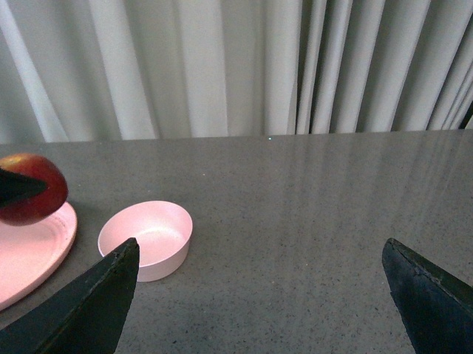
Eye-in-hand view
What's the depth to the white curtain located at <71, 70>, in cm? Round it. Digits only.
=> 65
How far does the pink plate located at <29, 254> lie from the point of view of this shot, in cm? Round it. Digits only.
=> 40
